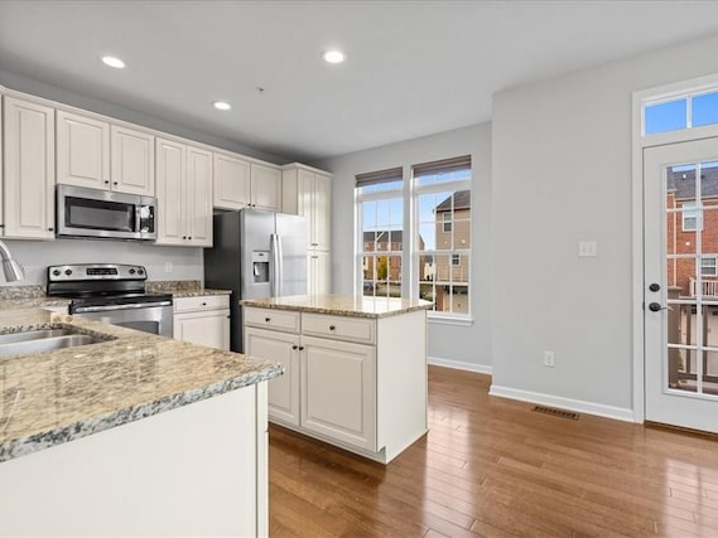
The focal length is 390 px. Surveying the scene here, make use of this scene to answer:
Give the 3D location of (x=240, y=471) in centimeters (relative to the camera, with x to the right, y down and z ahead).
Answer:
(-26, 44, 85)

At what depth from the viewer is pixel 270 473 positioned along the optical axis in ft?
6.87

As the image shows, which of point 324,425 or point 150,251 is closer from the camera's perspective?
point 324,425

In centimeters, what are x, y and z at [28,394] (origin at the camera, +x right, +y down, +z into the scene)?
(-58, 22, 71)

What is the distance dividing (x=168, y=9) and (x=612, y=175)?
123 inches

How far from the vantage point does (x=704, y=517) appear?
5.41ft

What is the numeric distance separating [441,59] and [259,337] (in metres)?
2.36

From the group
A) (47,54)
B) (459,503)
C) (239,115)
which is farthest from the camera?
(239,115)

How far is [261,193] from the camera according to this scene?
14.8 ft

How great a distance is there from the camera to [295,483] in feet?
6.54

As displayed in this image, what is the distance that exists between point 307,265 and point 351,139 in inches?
62.4

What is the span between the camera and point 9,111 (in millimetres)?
2765

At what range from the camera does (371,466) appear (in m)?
2.14

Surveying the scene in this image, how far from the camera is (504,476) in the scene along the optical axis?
2.00 metres

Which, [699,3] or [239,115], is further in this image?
[239,115]

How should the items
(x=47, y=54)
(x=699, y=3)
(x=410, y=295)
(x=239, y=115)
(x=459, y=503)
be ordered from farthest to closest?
(x=410, y=295)
(x=239, y=115)
(x=47, y=54)
(x=699, y=3)
(x=459, y=503)

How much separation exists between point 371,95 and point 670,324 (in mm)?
2903

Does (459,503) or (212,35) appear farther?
(212,35)

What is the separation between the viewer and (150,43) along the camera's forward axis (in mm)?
2610

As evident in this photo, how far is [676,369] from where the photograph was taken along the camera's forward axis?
102 inches

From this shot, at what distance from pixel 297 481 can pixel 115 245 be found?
9.27 feet

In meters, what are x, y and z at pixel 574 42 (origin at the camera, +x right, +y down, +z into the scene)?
(1.45, -1.52, 2.53)

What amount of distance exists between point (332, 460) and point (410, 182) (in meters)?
3.28
